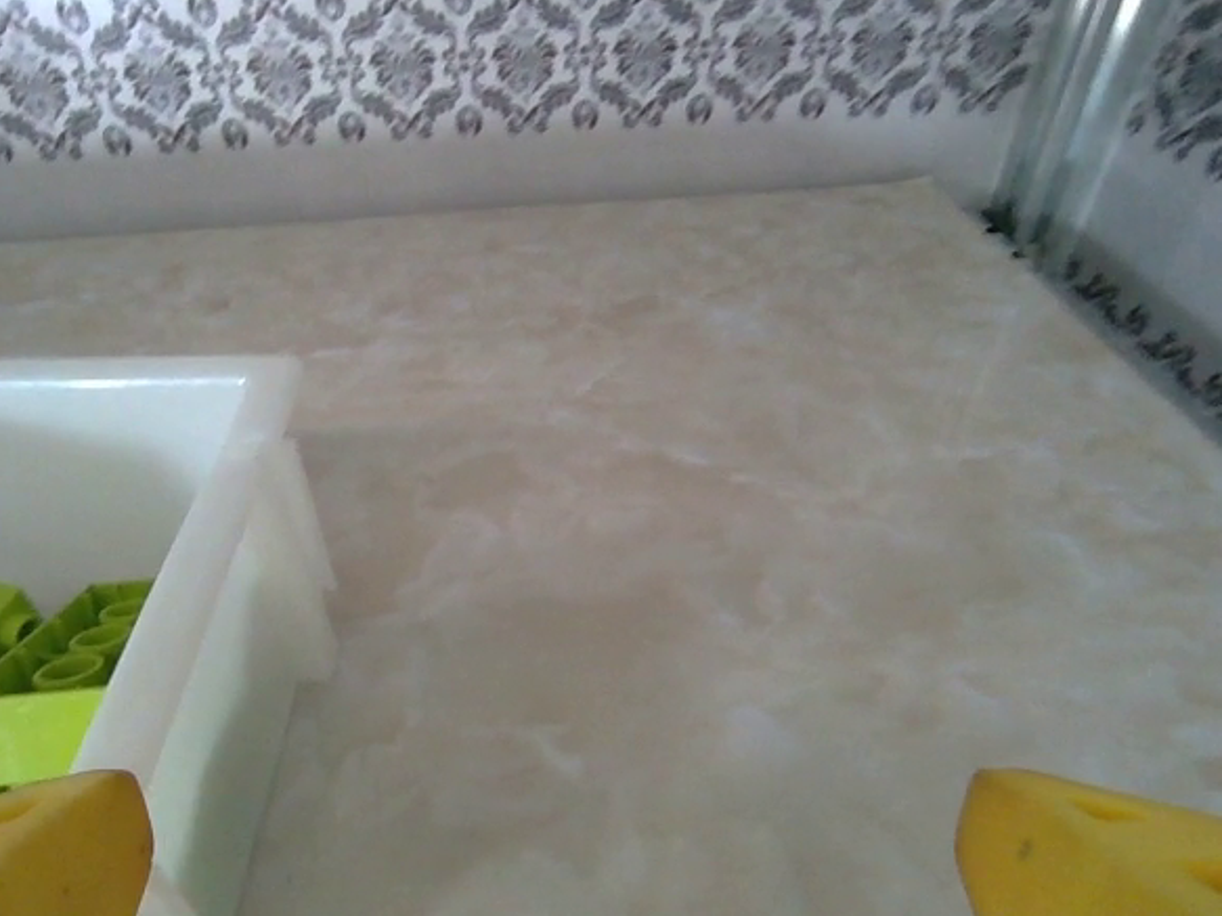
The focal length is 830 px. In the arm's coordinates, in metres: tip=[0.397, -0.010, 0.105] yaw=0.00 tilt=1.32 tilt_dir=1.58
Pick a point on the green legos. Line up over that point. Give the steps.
Green legos: pixel (7, 682)
Spot straight below the gripper: below the picture
Error right in the picture ~ -0.118 m
Error up in the picture ~ 0.059 m
Picture right, in the arm's axes = (cos(yaw), sin(yaw)) = (cos(0.00), sin(0.00)) = (1.000, 0.000)
Picture up, in the arm's axes = (-sin(yaw), cos(yaw)) = (0.000, 1.000)
Move = error right * picture right + error up * picture up = -0.118 * (1.000, 0.000) + 0.059 * (0.000, 1.000) = (-0.118, 0.059) m
Goal = tip + move = (0.397, -0.010) + (-0.118, 0.059) = (0.279, 0.049) m
Length of the move = sqrt((-0.118)**2 + 0.059**2) = 0.132 m
Already lined up (within 0.02 m)? 0.132 >= 0.02, so no
